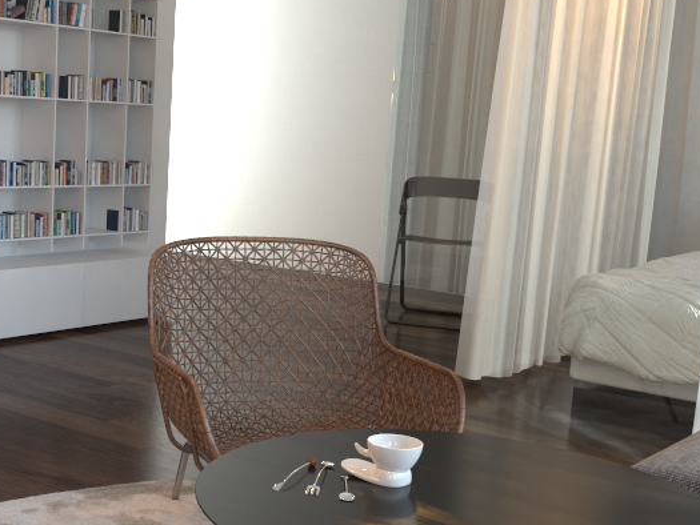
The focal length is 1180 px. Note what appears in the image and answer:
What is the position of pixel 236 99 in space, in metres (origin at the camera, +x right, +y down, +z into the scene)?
(-0.82, -1.17, 8.51)

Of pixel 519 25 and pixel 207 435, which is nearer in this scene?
pixel 207 435

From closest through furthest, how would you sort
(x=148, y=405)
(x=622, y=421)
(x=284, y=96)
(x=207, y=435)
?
(x=207, y=435), (x=622, y=421), (x=148, y=405), (x=284, y=96)

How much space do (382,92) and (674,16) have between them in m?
4.44

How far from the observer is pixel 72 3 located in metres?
5.41

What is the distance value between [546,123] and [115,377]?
1.96m

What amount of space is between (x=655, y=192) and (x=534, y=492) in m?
1.79

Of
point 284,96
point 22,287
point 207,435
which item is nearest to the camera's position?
point 207,435

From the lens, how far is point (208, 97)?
865 centimetres

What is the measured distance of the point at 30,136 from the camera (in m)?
5.46

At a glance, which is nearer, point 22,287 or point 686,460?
point 686,460

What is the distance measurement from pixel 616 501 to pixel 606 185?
1824 mm

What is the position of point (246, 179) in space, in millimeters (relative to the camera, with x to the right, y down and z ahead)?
(-751, -597, 8508)

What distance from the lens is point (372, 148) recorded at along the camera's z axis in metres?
7.92

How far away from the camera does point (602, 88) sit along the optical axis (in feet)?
11.9

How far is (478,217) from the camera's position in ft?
12.6

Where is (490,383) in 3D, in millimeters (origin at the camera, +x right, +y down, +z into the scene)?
(451, 393, 3864)

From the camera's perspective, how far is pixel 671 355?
354cm

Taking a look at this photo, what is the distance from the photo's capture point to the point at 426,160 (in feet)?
12.9

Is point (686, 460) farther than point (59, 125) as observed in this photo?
No

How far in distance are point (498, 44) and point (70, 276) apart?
248cm

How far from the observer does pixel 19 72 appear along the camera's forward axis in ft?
17.0

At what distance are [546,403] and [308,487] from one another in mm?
2031
